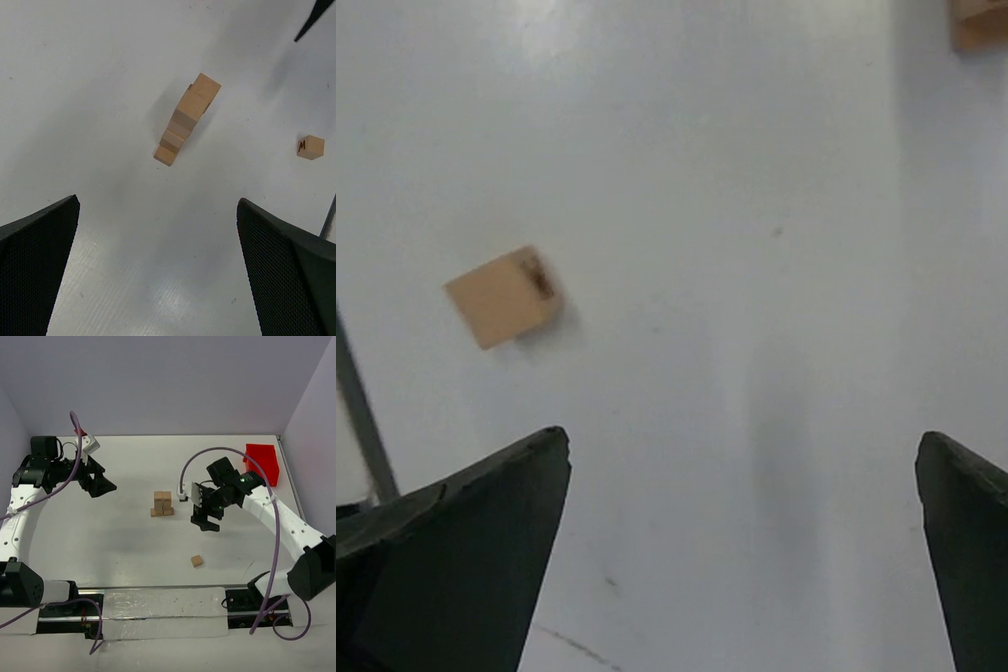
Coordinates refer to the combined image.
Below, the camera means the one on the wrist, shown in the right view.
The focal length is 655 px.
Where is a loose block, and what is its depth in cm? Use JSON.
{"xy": [506, 295], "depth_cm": 25.6}
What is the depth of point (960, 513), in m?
0.12
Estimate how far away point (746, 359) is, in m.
0.30
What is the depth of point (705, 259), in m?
0.28
